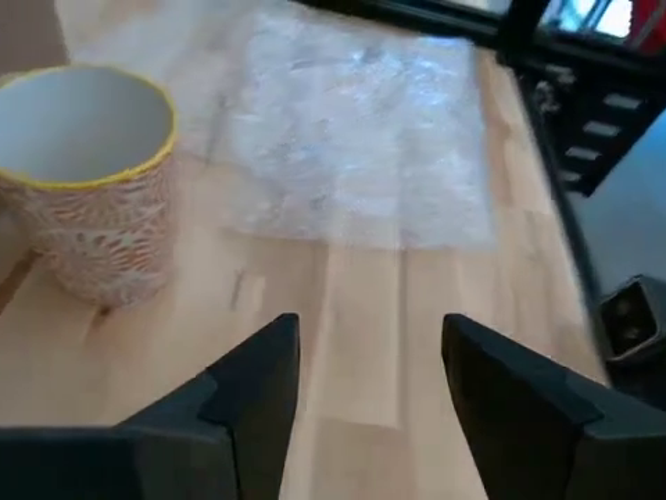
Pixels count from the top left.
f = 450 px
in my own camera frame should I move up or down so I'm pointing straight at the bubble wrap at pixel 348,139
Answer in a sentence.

Go up to aim at the bubble wrap at pixel 348,139.

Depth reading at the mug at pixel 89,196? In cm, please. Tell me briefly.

Depth: 17.3 cm.

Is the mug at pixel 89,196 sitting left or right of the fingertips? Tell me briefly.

Left, I think.

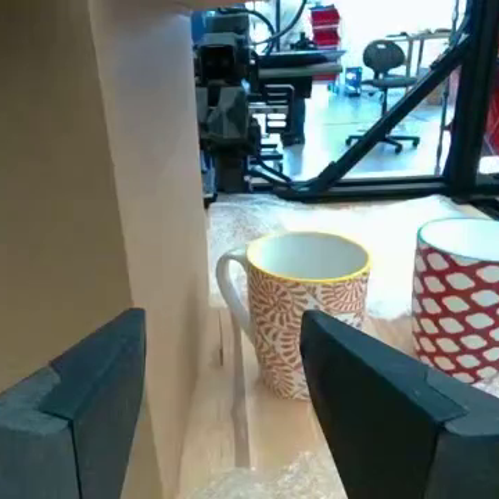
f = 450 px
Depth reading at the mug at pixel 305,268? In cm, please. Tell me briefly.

Depth: 30.3 cm.

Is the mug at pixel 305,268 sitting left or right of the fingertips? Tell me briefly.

Right, I think.

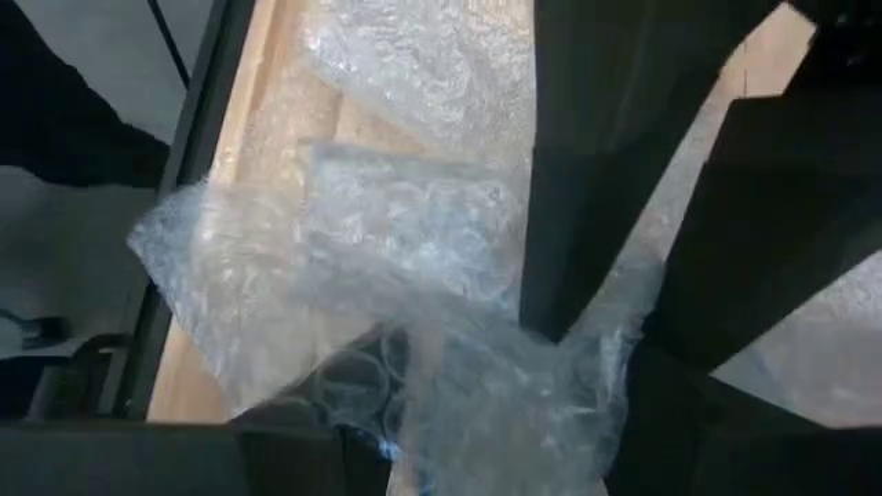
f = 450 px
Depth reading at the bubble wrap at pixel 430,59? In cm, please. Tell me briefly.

Depth: 22.9 cm.

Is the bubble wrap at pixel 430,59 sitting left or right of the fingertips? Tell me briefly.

Left, I think.

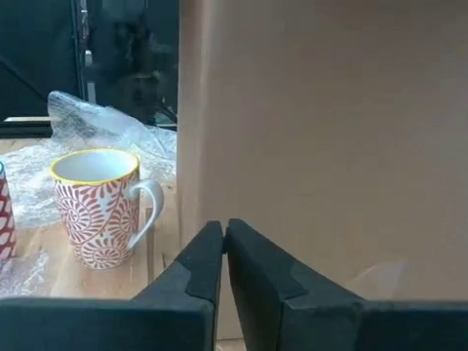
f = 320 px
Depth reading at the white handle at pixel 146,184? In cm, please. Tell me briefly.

Depth: 31.7 cm.

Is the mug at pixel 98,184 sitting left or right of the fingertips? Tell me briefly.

Left, I think.

